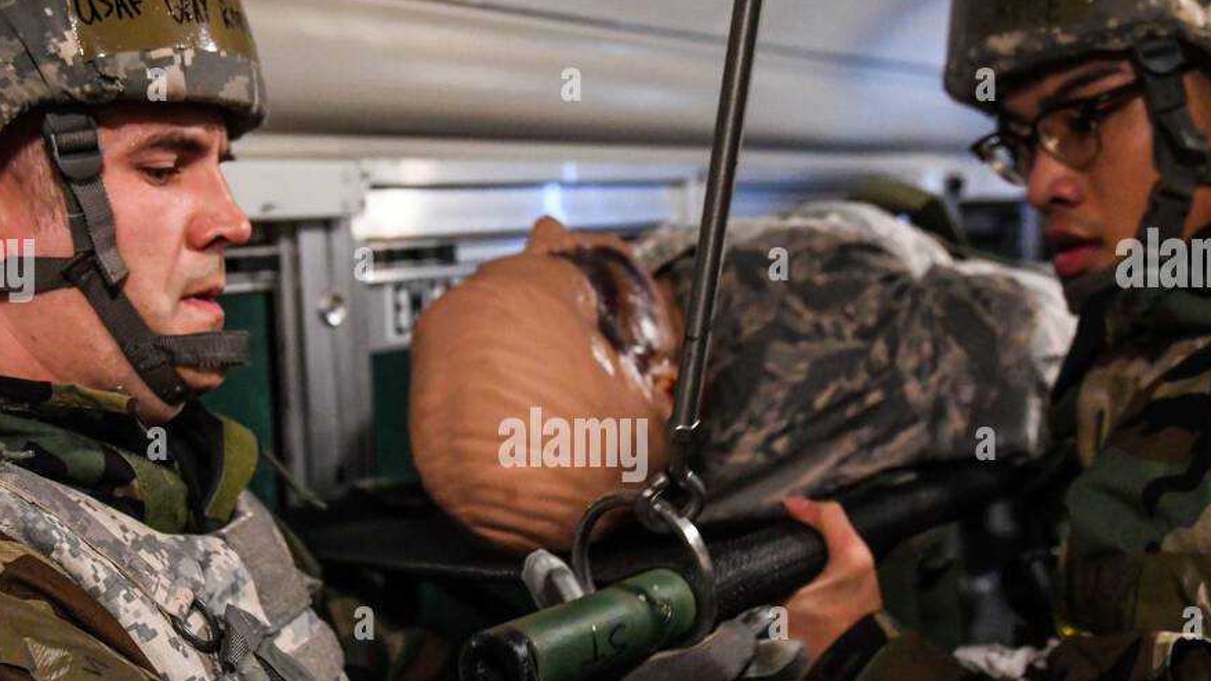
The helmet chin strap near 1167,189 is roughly 1.0 in across.
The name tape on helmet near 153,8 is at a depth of 39.8 in.
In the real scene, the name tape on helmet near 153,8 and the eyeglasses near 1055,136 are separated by 23.5 in, point to point.
